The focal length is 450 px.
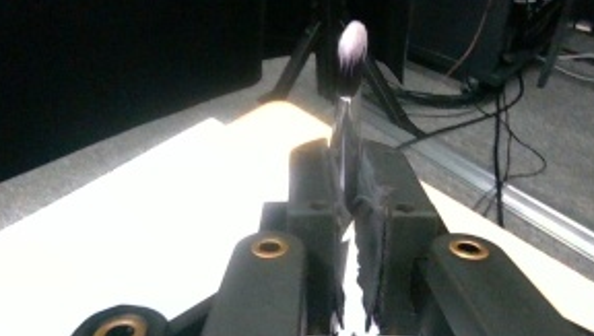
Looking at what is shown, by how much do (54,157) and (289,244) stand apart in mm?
1219

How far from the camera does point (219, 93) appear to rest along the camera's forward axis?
1.297m

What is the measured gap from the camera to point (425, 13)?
1.535 m

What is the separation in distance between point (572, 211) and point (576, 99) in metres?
0.548

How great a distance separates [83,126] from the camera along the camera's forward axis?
3.528 feet

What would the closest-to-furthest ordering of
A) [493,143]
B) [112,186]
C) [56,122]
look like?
[112,186], [56,122], [493,143]

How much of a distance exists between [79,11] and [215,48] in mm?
364

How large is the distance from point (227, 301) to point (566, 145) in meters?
1.573

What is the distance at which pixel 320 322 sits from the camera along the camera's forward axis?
0.082 m

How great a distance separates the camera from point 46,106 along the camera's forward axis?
3.256ft

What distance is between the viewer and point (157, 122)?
1577mm

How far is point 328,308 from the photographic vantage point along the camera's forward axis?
8.2 cm

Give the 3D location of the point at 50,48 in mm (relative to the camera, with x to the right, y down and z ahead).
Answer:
(-519, -252, 936)

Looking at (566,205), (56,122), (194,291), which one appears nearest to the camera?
(194,291)

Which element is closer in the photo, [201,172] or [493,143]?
[201,172]

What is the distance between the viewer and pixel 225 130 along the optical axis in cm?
49.9

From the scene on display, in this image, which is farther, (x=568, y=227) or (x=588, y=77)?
(x=588, y=77)

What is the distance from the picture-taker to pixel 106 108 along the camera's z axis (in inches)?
42.97

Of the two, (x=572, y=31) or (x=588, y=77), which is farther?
(x=572, y=31)

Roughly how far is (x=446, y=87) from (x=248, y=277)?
170.2 cm

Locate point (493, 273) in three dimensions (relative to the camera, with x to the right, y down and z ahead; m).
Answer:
(0.029, 0.015, 0.066)

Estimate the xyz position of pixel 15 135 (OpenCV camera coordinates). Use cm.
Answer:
(-62.0, -7.3, 98.2)

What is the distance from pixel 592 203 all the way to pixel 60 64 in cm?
138.0
